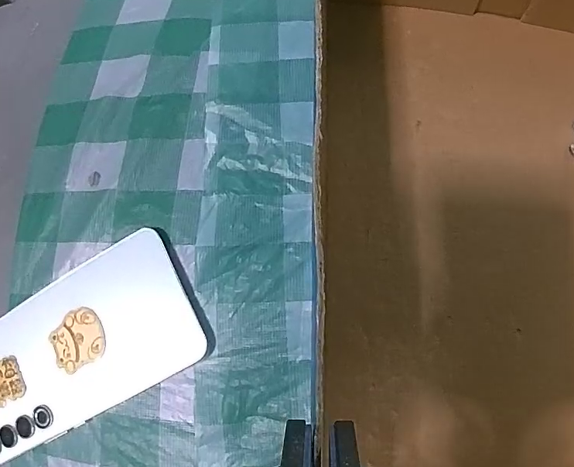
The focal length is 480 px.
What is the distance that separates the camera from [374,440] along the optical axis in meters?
0.21

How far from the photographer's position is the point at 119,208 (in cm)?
24.8

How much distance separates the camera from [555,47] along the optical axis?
0.26 metres

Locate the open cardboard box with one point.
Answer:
(326, 194)

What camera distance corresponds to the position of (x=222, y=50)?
0.27m

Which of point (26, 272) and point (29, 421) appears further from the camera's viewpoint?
point (26, 272)

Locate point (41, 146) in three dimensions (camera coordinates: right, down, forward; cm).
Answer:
(-15.1, -5.8, 26.4)

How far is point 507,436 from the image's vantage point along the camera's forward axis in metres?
0.20

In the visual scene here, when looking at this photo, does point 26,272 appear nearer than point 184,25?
Yes

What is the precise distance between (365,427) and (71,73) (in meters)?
0.28

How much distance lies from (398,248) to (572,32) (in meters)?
0.20

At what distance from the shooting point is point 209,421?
21.7 centimetres

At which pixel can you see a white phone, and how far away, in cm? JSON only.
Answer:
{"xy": [82, 358], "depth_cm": 22.4}

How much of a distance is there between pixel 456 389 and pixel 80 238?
0.699 ft

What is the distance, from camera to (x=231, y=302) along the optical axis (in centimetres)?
23.1

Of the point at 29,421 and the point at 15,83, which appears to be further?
the point at 15,83

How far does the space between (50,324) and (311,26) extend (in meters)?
0.23

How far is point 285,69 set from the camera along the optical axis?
0.861 feet

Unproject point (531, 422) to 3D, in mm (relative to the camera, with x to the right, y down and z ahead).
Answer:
(124, 92, 203)
